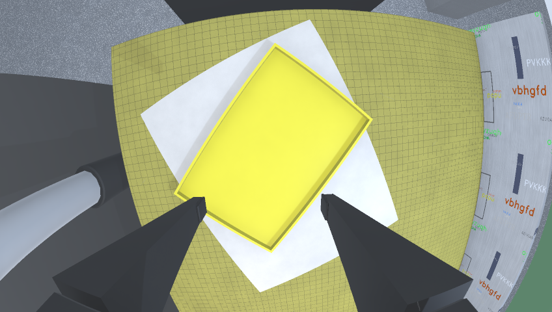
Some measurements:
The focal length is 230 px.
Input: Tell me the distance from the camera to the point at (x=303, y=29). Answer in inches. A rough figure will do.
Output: approximately 13 in
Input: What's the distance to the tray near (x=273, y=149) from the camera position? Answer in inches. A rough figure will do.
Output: approximately 14 in
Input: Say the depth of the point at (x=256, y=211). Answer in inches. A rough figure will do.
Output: approximately 15 in
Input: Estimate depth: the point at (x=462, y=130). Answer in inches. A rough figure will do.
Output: approximately 16 in
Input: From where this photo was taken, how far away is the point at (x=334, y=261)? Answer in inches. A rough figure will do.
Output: approximately 17 in
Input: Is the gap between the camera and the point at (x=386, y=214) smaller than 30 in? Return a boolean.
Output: true
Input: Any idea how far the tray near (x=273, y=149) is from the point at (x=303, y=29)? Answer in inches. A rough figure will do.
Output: approximately 8 in
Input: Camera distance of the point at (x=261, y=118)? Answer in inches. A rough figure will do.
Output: approximately 14 in
